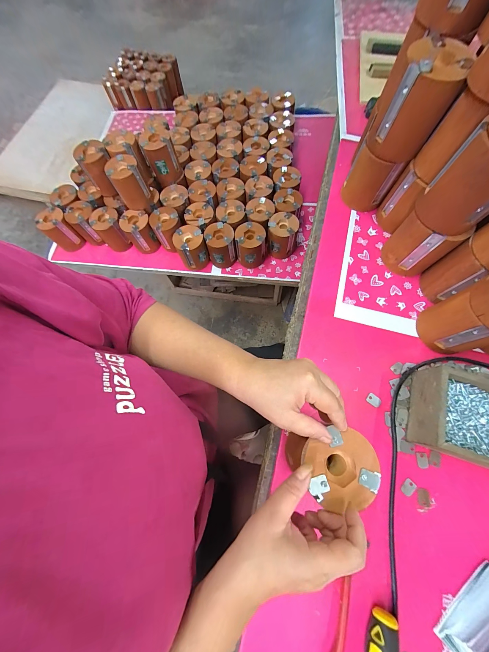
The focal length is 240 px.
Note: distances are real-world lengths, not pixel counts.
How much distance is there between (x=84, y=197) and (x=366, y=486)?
3.047 ft

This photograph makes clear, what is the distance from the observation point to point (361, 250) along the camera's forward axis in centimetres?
44.3

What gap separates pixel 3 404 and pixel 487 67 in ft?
1.667

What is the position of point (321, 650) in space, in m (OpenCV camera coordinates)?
(0.086, 0.360, 0.270)

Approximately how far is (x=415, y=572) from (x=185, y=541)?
296mm

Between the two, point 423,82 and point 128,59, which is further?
point 128,59

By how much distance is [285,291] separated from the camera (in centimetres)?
108.9

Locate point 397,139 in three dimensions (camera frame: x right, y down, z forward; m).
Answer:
(0.223, -0.271, 0.353)

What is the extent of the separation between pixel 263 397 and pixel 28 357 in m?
0.178

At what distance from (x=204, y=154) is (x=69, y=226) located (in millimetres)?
458

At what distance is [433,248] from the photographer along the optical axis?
355 millimetres

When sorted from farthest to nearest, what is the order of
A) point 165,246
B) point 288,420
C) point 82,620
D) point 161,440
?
1. point 165,246
2. point 288,420
3. point 161,440
4. point 82,620

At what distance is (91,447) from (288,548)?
17.2 cm

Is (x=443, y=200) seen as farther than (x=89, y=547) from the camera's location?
Yes

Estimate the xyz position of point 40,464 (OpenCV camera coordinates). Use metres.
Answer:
(-0.113, 0.077, 0.135)

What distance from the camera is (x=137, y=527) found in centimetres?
16.9

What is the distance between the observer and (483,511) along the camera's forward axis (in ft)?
1.025

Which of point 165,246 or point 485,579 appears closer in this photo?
point 485,579

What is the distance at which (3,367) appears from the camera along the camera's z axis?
0.139 metres

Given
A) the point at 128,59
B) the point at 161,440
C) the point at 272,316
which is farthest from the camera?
the point at 128,59

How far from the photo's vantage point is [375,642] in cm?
25.7

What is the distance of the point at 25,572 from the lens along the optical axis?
4.58 inches

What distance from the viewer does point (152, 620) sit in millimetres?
159
